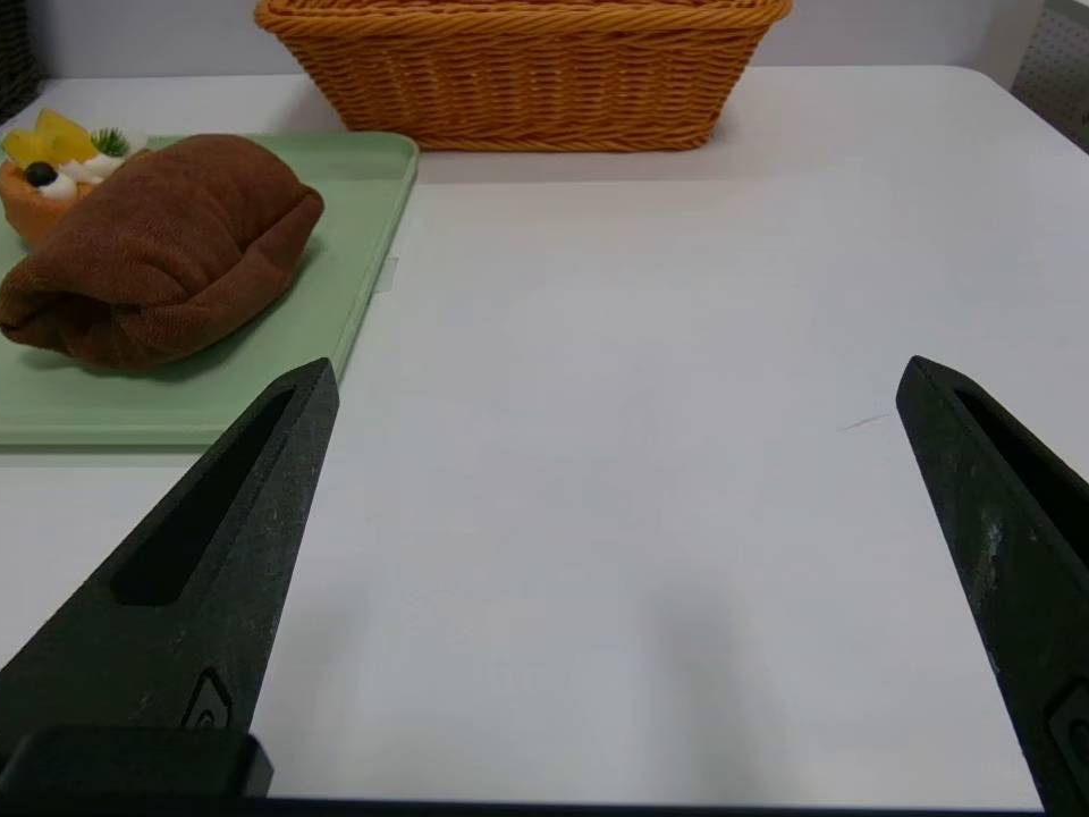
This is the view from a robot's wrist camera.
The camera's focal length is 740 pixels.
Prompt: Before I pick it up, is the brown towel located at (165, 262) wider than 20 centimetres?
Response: no

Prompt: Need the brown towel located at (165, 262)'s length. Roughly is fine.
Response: 12 centimetres

